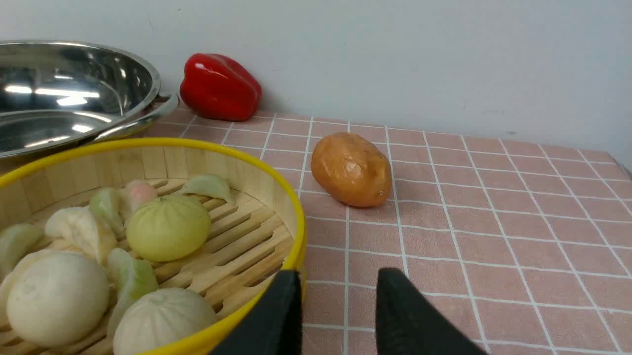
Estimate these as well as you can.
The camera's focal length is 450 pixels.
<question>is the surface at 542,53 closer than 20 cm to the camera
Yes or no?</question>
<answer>no</answer>
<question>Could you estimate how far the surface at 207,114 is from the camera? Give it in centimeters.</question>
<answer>approx. 55.1 cm</answer>
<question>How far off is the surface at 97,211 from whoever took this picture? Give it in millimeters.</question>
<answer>approx. 334 mm</answer>
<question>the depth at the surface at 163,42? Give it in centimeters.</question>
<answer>approx. 56.8 cm</answer>
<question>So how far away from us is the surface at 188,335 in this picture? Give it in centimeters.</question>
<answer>approx. 23.0 cm</answer>
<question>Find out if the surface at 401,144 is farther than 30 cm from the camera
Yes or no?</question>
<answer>yes</answer>
